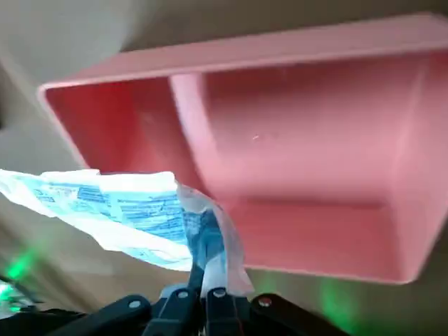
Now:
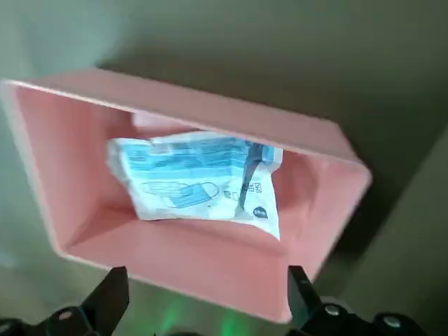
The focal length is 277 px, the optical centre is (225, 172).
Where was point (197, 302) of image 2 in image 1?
[292, 276]
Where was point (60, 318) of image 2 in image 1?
on the gripper
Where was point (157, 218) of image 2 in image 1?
[228, 198]
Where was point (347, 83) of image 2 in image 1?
out of view
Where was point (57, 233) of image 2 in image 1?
hidden
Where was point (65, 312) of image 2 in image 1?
on the gripper
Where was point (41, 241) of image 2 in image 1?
hidden
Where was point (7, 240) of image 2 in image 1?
[99, 251]
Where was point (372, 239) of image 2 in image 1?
out of view
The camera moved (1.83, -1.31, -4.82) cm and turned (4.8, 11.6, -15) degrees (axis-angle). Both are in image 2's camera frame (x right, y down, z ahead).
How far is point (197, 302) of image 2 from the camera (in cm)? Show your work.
Same point in image 1: (292, 276)
Lens distortion: small
Without the rotation = (292, 276) rotated by (-4.8, -11.6, 15) degrees = (204, 308)
Parallax in x = 204 − 197 = 7 px, too small to triangulate
Depth ≈ 54.7 cm
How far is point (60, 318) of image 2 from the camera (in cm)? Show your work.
Same point in image 1: it moves with the camera, so can't triangulate
Depth ≈ 9.4 cm
